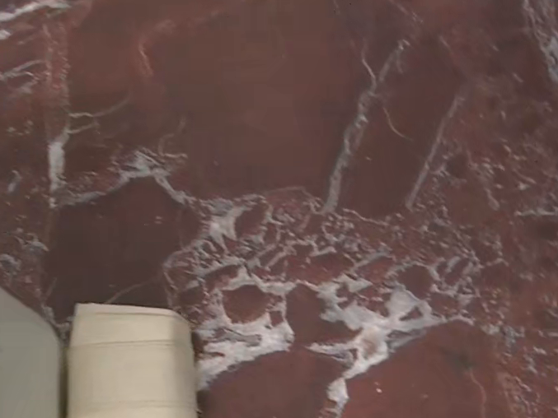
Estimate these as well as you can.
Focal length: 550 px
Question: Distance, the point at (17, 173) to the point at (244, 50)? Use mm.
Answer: 163

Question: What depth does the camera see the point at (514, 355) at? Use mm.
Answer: 282

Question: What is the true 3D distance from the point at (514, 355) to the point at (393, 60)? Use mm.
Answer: 166

